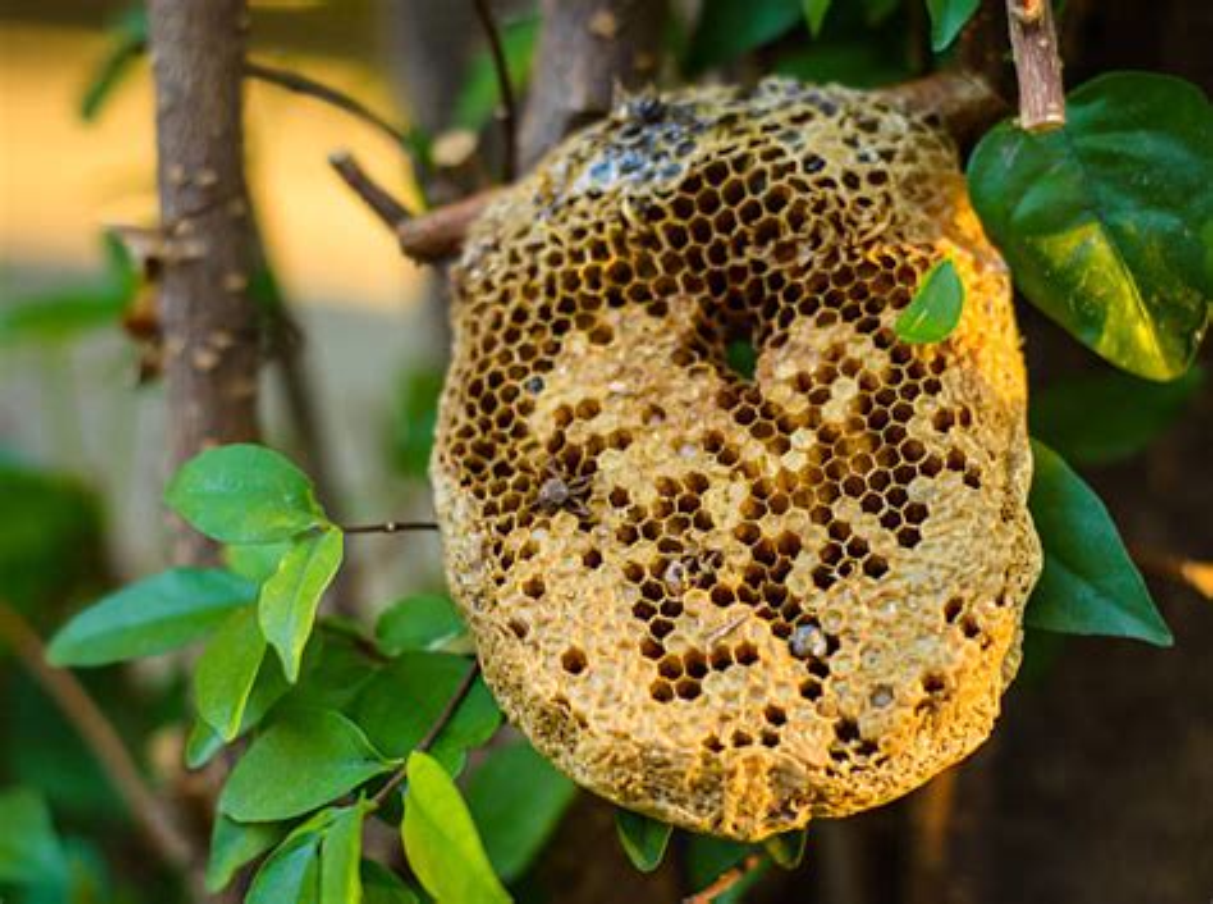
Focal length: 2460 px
Of point (845, 467) and the thin twig at (328, 98), which lies nearer to the camera? Answer: point (845, 467)
How long would a straight line from the green leaf at (149, 618) to the thin twig at (328, 98) be? Roughly is fine. Answer: about 4 inches
Could you estimate how far point (1083, 308) is from the camera? Roughly is fine. Answer: about 14 inches
